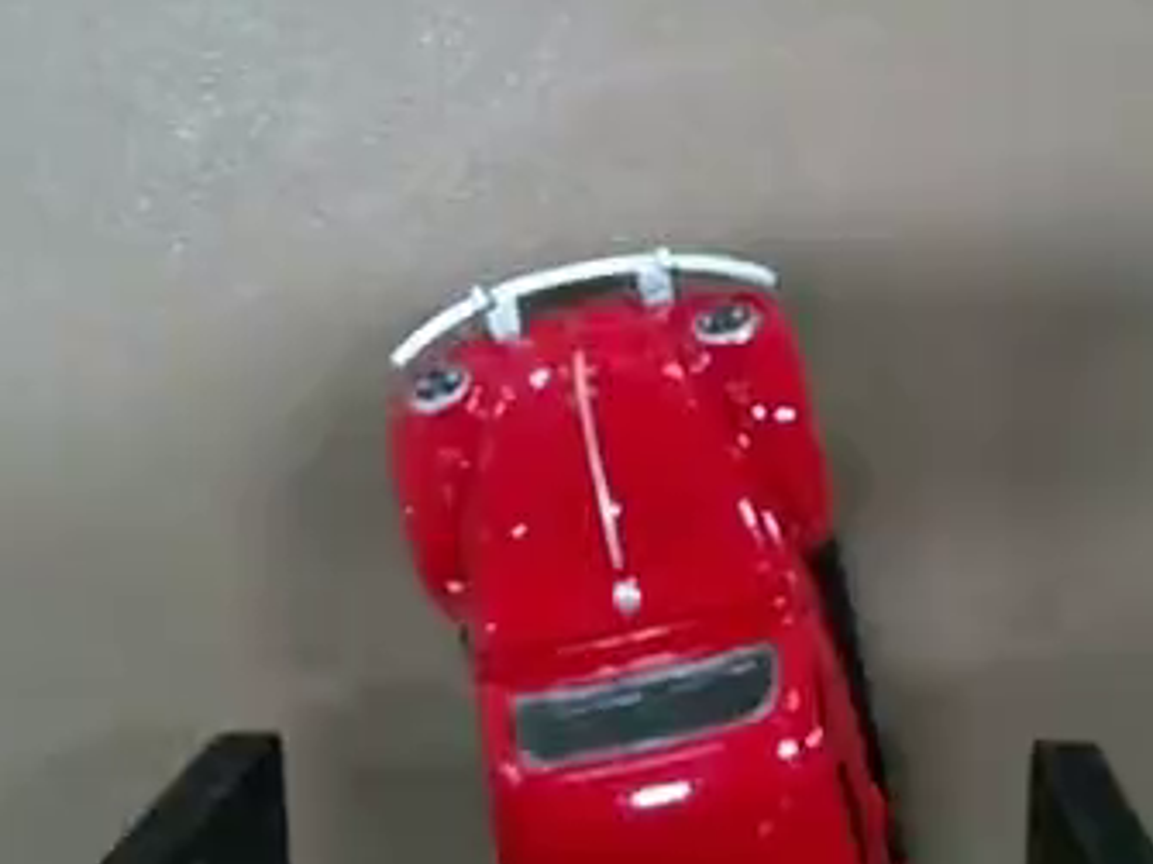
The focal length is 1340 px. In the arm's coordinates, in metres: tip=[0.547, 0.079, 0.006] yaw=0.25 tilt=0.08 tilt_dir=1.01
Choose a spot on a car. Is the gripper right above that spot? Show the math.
Car: pixel (652, 734)
Going straight down, the gripper lands at: (665, 765)
Error right in the picture ≈ 0.000 m
Error up in the picture ≈ 0.015 m
Picture right, in the arm's axes = (cos(yaw), sin(yaw)) = (cos(0.25), sin(0.25)) = (0.969, 0.247)
Picture up, in the arm's axes = (-sin(yaw), cos(yaw)) = (-0.247, 0.969)
Move = error right · picture right + error up · picture up = 0.000 · (0.969, 0.247) + 0.015 · (-0.247, 0.969) = (-0.004, 0.015) m
Goal = tip + move = (0.547, 0.079) + (-0.004, 0.015) = (0.543, 0.094) m
Length of the move = √((-0.004)² + 0.015²) = 0.016 m
Lined up (within 0.02 m)? 0.016 < 0.02, so yes
